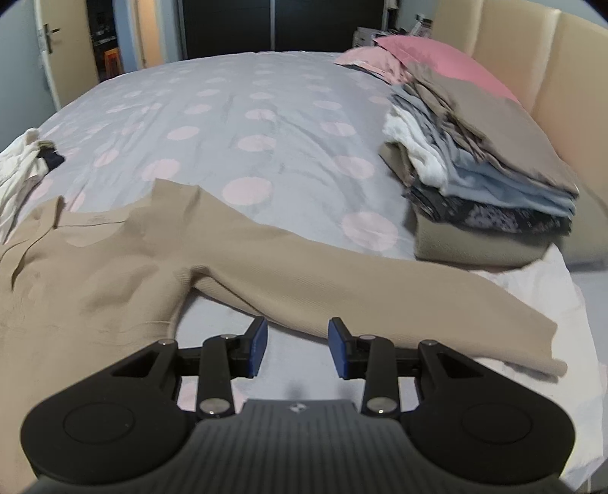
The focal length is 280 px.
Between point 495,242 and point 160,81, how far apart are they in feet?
3.979

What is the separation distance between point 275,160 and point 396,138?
0.648 ft

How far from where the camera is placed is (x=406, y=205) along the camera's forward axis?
38.1 cm

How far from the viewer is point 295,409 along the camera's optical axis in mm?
54

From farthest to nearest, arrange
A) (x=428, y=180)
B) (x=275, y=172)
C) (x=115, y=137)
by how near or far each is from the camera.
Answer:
1. (x=115, y=137)
2. (x=275, y=172)
3. (x=428, y=180)

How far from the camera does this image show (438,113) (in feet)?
0.932

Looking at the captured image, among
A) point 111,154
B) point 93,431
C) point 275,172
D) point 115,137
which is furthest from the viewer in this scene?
point 115,137

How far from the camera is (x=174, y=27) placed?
5.217ft

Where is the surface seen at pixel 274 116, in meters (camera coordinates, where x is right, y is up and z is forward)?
(-0.056, 0.304, 0.575)

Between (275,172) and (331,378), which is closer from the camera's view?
(331,378)

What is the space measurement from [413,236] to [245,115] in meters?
0.464

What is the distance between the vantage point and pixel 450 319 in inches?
8.34

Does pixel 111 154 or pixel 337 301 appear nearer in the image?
pixel 337 301

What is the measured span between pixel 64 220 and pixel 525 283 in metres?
0.656

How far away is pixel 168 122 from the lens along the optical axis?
1.880 ft

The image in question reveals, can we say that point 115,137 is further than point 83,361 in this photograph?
Yes

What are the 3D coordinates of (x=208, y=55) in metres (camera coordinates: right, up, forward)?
(-0.775, 1.686, 1.875)

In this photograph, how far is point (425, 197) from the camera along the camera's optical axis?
29.0 centimetres

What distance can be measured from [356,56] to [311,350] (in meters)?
1.144

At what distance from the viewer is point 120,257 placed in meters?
0.292

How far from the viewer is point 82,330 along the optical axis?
0.749 feet

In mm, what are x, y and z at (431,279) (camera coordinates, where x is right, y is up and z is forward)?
(119, -22, 237)

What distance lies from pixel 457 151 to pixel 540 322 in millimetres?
196
